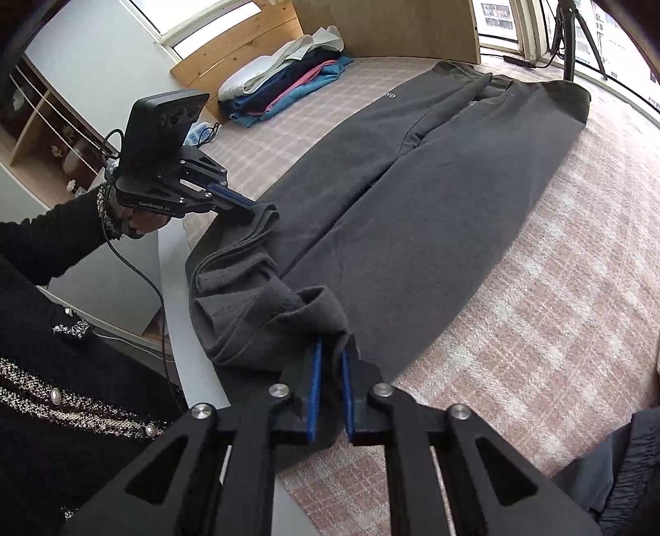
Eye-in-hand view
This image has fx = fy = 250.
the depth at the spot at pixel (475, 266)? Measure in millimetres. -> 149
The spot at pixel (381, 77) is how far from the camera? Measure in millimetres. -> 367
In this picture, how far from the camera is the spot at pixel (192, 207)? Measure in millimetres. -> 196
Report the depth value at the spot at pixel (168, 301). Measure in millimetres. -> 302
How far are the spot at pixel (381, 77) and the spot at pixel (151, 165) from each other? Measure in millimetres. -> 422
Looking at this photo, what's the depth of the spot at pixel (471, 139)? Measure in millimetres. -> 186
